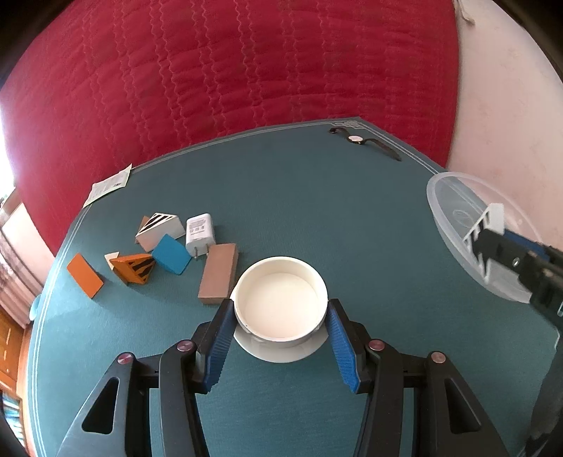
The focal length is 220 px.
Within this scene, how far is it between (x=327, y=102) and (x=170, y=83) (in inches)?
15.88

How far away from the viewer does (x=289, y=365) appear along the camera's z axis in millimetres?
140

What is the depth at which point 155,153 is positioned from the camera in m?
0.455

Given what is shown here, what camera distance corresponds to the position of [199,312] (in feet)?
0.575

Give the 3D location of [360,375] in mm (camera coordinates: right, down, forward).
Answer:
(28, 47, 66)

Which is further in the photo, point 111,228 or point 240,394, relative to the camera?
point 111,228

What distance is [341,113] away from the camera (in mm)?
506

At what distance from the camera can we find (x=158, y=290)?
19.4 cm

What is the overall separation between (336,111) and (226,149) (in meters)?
0.326

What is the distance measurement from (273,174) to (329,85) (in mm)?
363

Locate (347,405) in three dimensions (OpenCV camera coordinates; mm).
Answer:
(44, 108, 115)

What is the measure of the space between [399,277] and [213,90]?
1.749 ft

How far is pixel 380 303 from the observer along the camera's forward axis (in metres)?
0.165

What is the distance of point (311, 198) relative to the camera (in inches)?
10.57

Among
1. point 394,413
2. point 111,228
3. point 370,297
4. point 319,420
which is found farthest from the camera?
point 111,228

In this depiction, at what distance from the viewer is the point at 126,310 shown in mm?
178

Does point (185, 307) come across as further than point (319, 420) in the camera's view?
Yes
